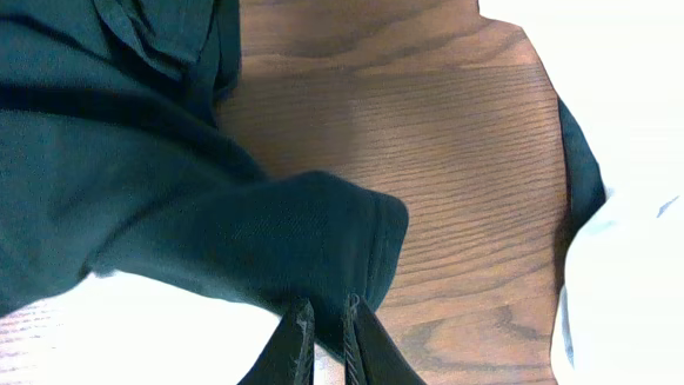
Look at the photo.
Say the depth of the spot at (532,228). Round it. 30 centimeters
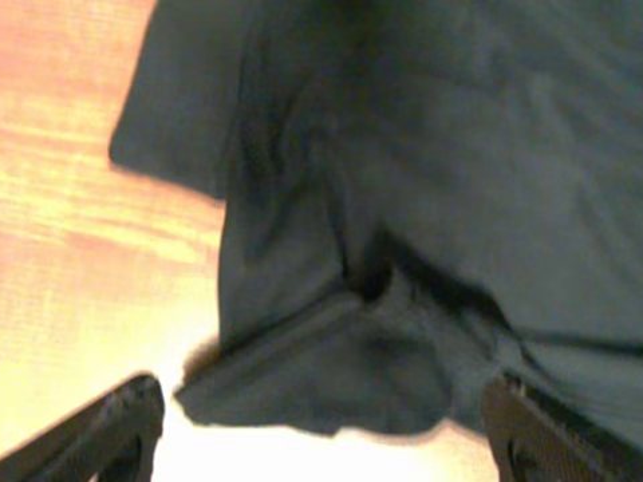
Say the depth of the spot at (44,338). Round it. 25 centimeters
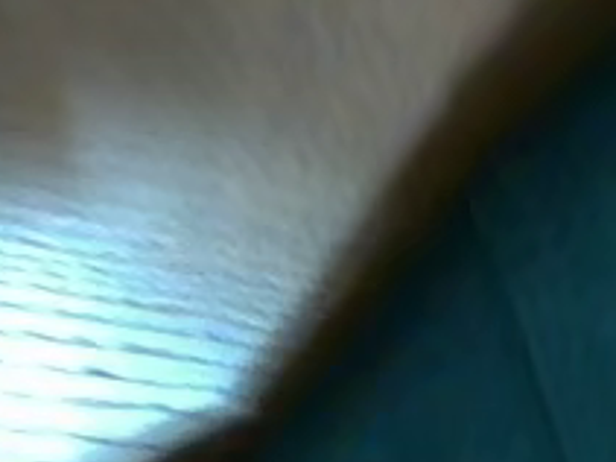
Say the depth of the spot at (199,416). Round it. 18 centimeters
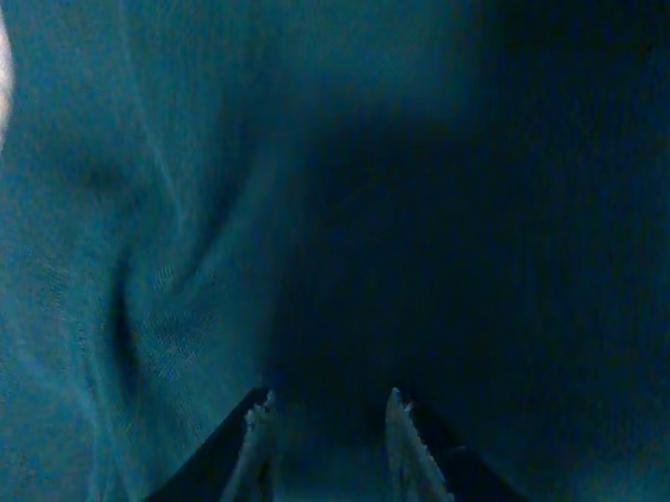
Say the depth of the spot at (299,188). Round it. 11 centimeters
